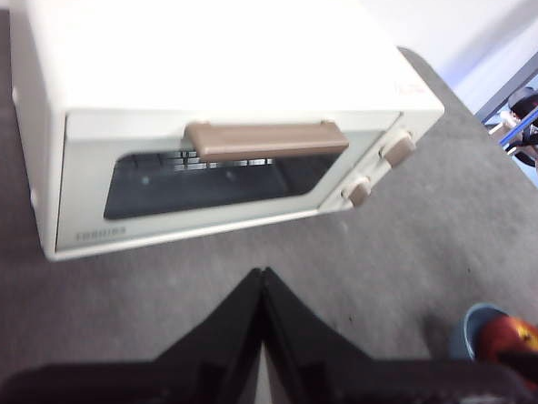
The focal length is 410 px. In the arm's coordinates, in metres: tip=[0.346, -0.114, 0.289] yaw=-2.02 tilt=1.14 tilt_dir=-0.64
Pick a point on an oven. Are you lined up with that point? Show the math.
Oven: pixel (210, 61)
Where the gripper would land if lowered straight down: below the picture
Offset right in the picture: about -0.017 m
Offset up in the picture: about 0.225 m
Picture right, in the arm's axes = (cos(yaw), sin(yaw)) = (cos(-2.02), sin(-2.02)) = (-0.434, -0.901)
Picture up, in the arm's axes = (-sin(yaw), cos(yaw)) = (0.901, -0.434)
Move = offset right * picture right + offset up * picture up = -0.017 * (-0.434, -0.901) + 0.225 * (0.901, -0.434) = (0.210, -0.082) m
Target = tip + move = (0.346, -0.114) + (0.210, -0.082) = (0.556, -0.196) m
Distance to move = sqrt(0.210^2 + (-0.082)^2) = 0.225 m
Lined up (within 0.02 m)? 0.225 >= 0.02, so no
